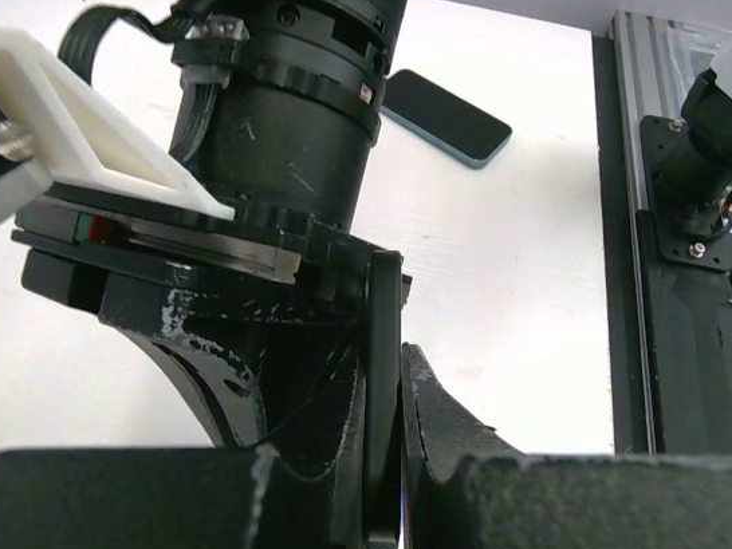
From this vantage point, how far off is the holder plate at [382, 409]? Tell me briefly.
The holder plate at [382, 409] sits 112 mm from the camera.

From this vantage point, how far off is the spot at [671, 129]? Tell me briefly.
The spot at [671, 129] sits 572 mm from the camera.

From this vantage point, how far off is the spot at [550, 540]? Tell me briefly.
The spot at [550, 540] sits 30 mm from the camera.

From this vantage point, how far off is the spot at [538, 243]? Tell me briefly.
The spot at [538, 243] sits 483 mm from the camera.

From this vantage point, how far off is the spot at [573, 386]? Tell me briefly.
The spot at [573, 386] sits 411 mm from the camera.

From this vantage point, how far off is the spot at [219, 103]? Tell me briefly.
The spot at [219, 103] sits 141 mm from the camera.

